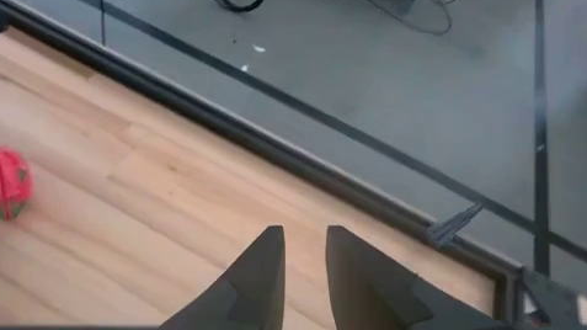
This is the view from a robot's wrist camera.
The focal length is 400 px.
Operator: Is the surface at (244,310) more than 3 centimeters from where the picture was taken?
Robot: Yes.
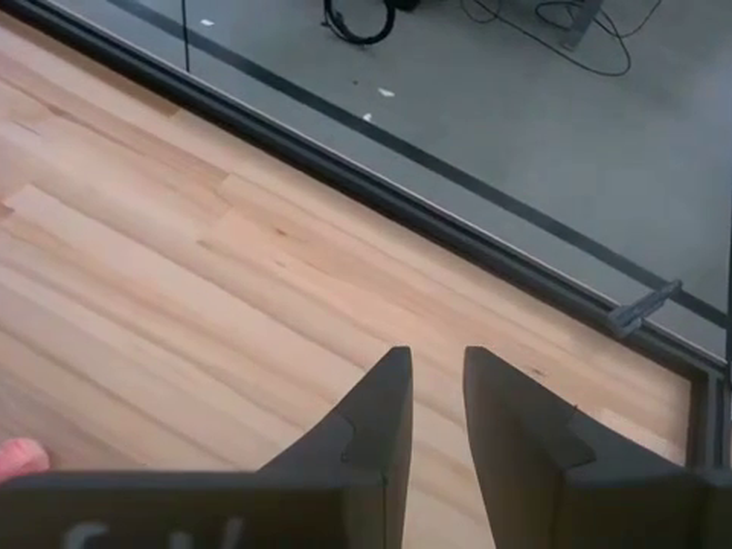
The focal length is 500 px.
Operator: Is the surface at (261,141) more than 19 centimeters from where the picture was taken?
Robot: Yes.
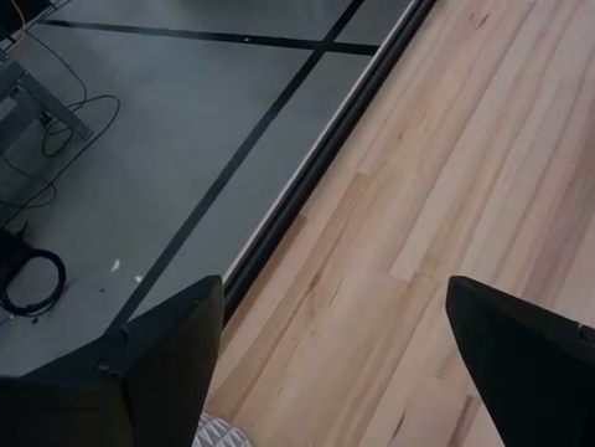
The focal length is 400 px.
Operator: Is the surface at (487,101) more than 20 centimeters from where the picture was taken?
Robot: Yes.
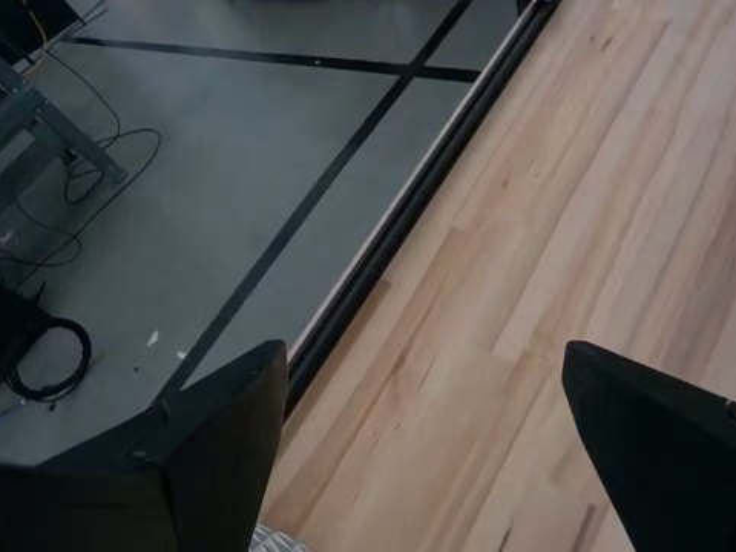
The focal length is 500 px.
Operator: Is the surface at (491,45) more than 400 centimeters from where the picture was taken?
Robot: No.
